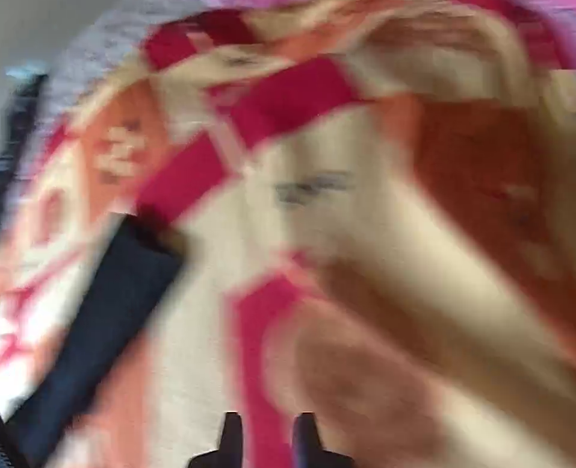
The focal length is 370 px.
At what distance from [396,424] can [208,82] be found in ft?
2.549

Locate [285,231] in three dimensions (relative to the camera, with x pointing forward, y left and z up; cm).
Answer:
(26.1, 0.2, 0.2)

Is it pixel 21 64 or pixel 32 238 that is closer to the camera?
pixel 32 238

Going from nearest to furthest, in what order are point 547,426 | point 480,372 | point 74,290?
point 547,426, point 480,372, point 74,290

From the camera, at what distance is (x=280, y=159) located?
29.6 centimetres

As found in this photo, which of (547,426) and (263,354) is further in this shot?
(263,354)

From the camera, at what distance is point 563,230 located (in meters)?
0.214

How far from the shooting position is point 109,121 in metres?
0.778

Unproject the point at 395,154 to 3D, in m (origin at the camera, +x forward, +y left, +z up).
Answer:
(0.253, -0.076, 0.059)

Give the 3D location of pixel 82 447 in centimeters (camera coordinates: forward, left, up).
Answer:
(26.0, 19.1, -18.6)

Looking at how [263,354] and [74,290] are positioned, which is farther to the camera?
[74,290]

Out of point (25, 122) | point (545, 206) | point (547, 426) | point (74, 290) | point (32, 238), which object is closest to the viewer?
point (547, 426)

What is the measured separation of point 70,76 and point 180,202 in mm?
865

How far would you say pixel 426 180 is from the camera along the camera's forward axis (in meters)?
0.218

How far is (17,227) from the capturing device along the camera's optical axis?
86.5 cm

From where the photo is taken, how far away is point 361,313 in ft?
0.620

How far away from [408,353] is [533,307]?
2.56 inches

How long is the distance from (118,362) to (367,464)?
260mm

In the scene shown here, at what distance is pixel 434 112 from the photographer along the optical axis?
284 millimetres

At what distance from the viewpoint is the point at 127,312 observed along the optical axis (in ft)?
1.006

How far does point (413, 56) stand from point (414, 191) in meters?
0.209

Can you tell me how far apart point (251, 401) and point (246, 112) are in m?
0.256

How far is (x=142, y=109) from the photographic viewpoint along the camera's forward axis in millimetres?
757
